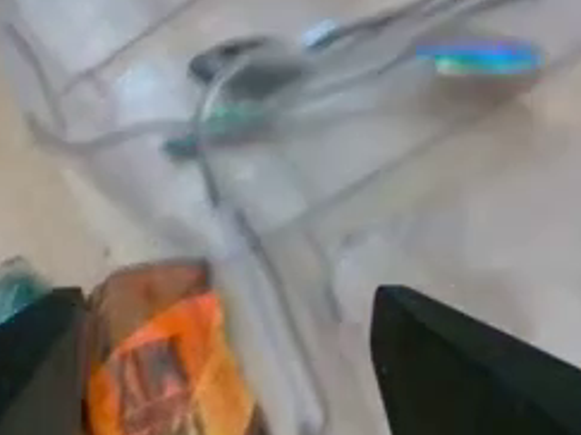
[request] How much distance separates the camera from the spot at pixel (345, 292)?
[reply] ~32.1 cm
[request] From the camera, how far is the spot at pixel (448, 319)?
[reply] ~9.7 cm
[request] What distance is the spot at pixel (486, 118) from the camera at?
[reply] ~34.8 cm
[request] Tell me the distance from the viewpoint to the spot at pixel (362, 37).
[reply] ~39.5 cm
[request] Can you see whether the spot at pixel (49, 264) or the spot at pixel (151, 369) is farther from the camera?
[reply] The spot at pixel (49, 264)
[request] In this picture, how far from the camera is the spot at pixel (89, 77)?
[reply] ~43.9 cm
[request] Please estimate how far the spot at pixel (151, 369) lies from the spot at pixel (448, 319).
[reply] ~21.7 cm
